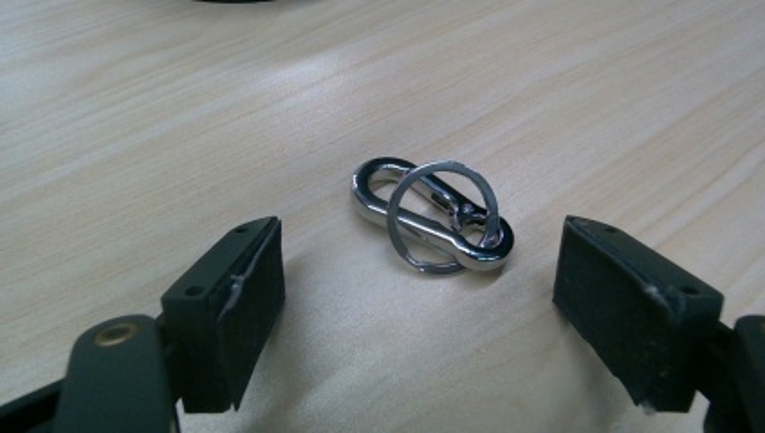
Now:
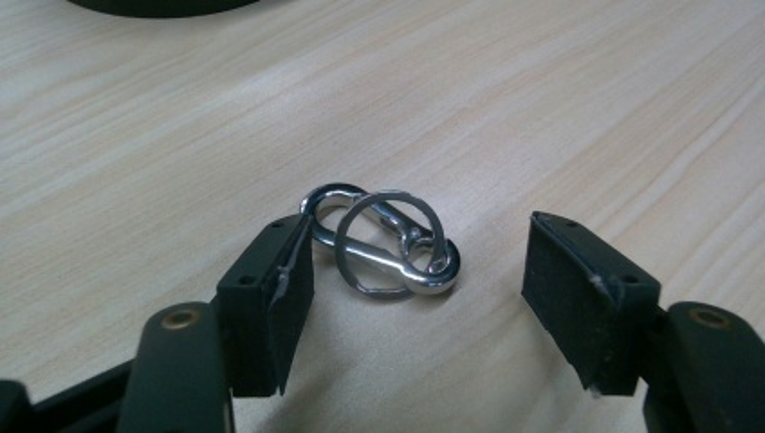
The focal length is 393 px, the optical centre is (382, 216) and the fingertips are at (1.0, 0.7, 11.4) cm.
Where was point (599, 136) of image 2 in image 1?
[660, 130]
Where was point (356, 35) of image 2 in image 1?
[412, 24]
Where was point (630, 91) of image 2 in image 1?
[693, 88]
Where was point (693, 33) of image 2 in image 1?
[764, 34]
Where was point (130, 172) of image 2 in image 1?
[189, 138]
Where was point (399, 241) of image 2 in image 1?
[451, 216]
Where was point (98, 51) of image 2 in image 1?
[168, 29]
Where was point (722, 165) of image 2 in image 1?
out of view
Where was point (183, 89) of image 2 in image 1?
[243, 65]
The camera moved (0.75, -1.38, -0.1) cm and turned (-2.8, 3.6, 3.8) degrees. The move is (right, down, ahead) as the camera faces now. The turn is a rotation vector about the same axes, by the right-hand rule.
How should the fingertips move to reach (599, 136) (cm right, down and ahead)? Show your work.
Match in image 1: (660, 130)
Lens distortion: small
With the camera's turn undone = (660, 130) rotated by (2.8, -3.6, -3.8) degrees = (621, 97)
Shift in y = 97 − 136 = -39 px
Pixels from centre = 97 − 216 = -119 px
Depth = (focal length × move down − pixels from centre × move ahead) / shift = (393 × (-1.38) − (-119) × (-0.1)) / (-39) = (-542.34 − 11.9) / (-39) = -554.24 / (-39) = 14.2 cm
Right of the camera = (x − centre x) × depth / focal length = (599 − 382) × 14.2 / 393 = 7.8 cm
Down from the camera = (y − centre y) × depth / focal length = (136 − 216) × 14.2 / 393 = -2.9 cm
Offset = (right, down, depth) − fingertips = (7.8, -2.9, 14.2) − (1.0, 0.7, 11.4) = (6.8, -3.6, 2.8) cm
Between the fingers? no
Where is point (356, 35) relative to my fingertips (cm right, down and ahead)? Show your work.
Match in image 1: (412, 24)
Lens distortion: small
With the camera's turn undone = (412, 24) rotated by (2.8, -3.6, -3.8) degrees = (374, -1)
Shift in y = -1 − 35 = -36 px
Pixels from centre = -1 − 216 = -217 px
Depth = (focal length × move down − pixels from centre × move ahead) / shift = (393 × (-1.38) − (-217) × (-0.1)) / (-36) = (-542.34 − 21.7) / (-36) = -564.04 / (-36) = 15.7 cm
Right of the camera = (x − centre x) × depth / focal length = (356 − 382) × 15.7 / 393 = -1.0 cm
Down from the camera = (y − centre y) × depth / focal length = (35 − 216) × 15.7 / 393 = -7.2 cm
Offset = (right, down, depth) − fingertips = (-1.0, -7.2, 15.7) − (1.0, 0.7, 11.4) = (-2.0, -7.9, 4.3) cm
Between the fingers? no
